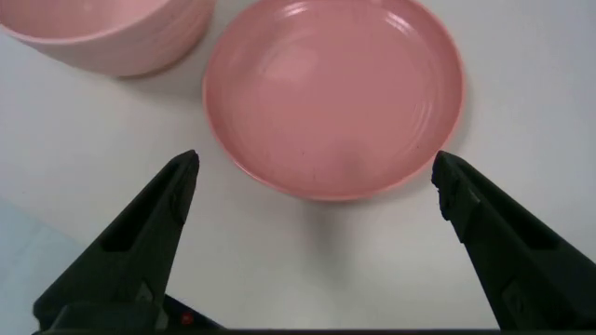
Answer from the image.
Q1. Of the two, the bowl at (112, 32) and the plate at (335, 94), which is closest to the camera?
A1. the bowl

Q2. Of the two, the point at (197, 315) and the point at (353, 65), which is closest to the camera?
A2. the point at (197, 315)

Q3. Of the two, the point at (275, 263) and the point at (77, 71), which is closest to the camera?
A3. the point at (275, 263)

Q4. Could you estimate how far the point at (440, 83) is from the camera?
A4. 18.9 centimetres

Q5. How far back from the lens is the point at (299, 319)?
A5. 17.1 centimetres

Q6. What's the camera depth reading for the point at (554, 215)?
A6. 17.2 centimetres

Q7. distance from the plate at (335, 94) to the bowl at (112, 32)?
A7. 13.8 centimetres

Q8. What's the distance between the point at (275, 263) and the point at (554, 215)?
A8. 16.6 centimetres

